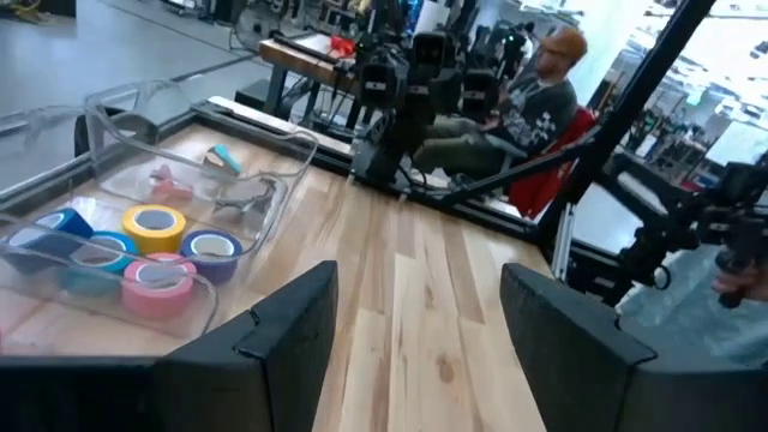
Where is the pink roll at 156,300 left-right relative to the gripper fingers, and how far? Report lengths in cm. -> 21.8 to the left
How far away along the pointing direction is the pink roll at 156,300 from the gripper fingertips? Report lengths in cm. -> 20.4
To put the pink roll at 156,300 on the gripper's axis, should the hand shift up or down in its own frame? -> down
